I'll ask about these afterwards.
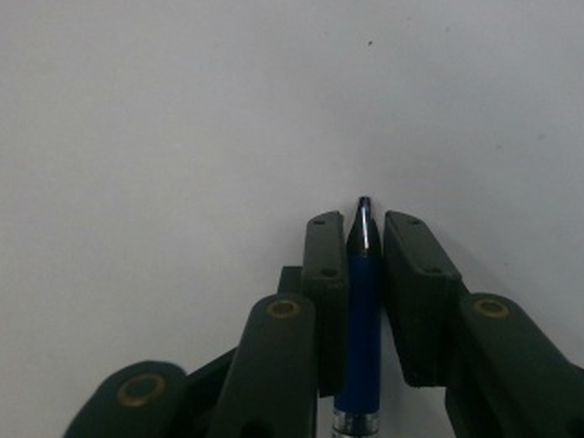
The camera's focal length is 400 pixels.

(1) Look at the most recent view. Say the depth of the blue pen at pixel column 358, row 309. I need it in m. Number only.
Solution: 0.089
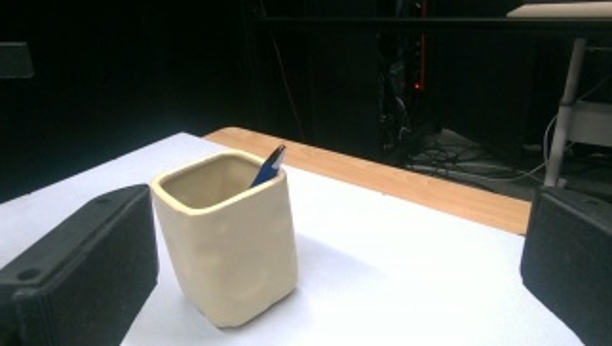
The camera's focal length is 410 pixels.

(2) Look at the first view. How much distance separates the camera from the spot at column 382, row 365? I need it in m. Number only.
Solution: 0.089
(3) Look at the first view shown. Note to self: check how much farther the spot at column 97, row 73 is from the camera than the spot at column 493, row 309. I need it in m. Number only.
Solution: 0.060
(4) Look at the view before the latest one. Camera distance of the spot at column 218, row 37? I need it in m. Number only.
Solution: 0.125
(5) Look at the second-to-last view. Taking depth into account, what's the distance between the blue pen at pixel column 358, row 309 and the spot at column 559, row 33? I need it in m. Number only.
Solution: 0.104
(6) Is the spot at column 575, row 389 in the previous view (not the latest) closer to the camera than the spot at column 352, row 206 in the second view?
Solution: Yes
